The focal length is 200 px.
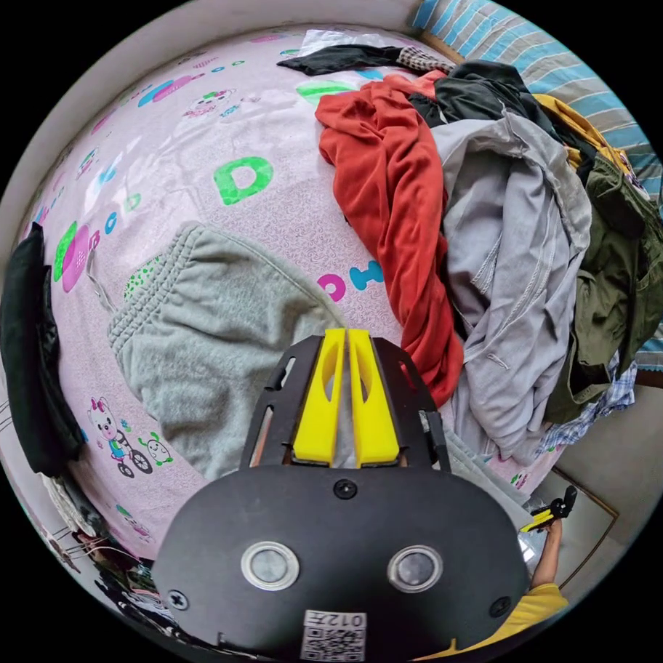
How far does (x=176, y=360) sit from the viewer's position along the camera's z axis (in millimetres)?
196

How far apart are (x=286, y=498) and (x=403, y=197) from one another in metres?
0.24

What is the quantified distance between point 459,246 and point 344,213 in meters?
0.15

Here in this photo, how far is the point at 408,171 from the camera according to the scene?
16.7cm

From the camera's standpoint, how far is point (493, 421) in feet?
0.79

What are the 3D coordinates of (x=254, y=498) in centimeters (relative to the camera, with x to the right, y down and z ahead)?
(-2.2, 4.5, 4.3)

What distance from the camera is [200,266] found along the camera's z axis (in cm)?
18.9

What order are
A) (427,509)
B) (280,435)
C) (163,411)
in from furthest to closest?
(163,411), (280,435), (427,509)

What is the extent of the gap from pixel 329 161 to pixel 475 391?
1.324ft

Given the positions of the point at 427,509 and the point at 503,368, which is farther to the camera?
the point at 503,368

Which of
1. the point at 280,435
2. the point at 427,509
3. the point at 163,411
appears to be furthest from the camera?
the point at 163,411

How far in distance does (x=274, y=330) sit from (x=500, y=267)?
278 mm

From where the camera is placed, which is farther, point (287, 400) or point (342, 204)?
point (342, 204)

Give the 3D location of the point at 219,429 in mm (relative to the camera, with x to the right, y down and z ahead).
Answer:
(-148, 126, 228)

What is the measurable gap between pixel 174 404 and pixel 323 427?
0.22 metres

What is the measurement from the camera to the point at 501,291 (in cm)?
19.5

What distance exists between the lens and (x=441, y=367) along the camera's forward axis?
0.811 feet

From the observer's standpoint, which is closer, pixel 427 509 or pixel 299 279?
pixel 427 509

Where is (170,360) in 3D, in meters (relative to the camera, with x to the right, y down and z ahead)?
(-0.186, 0.032, 0.193)

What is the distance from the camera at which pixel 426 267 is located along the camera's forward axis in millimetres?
176

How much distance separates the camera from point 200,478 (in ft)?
0.77

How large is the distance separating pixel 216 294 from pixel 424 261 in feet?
0.70

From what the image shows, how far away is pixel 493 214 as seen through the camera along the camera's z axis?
0.601 feet
